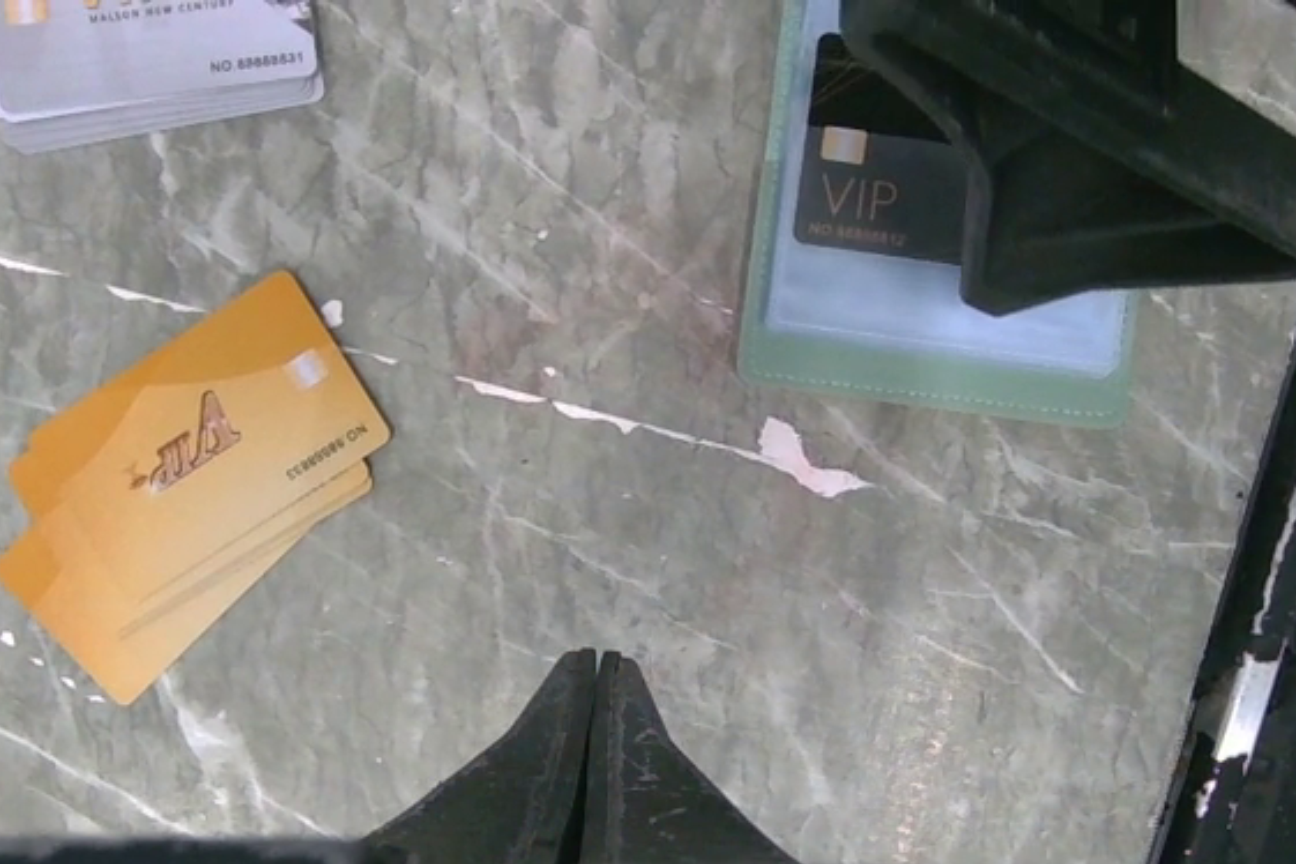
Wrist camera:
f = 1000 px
### Measure longest side of the orange-gold credit card seen at 188,456.
9 cm

### How wide is the orange-gold credit card seen at 188,456 from the gripper's point of view?
6 cm

